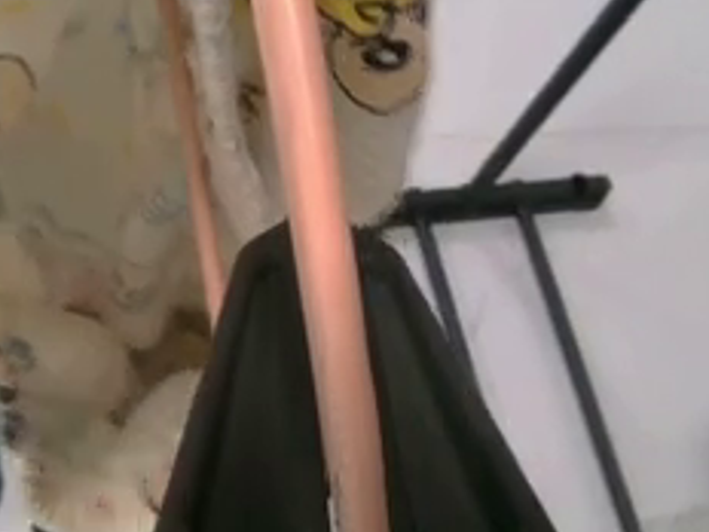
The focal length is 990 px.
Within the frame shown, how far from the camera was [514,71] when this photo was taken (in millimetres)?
1407

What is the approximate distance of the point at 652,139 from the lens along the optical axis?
1438 mm

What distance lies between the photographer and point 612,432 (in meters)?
1.22

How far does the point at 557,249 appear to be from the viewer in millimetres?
1311

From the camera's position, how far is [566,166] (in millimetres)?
1376

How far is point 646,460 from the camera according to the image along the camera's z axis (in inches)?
47.91

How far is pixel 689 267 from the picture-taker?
135.7 cm

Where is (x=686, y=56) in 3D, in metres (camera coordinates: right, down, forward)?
(0.481, -0.306, 1.518)

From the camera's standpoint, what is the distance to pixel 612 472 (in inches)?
46.82

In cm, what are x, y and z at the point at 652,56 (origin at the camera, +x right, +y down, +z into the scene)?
(42.8, -30.3, 149.9)

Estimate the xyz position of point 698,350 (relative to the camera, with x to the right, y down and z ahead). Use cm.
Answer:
(42.9, 10.7, 130.5)

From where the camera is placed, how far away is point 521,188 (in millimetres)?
1298
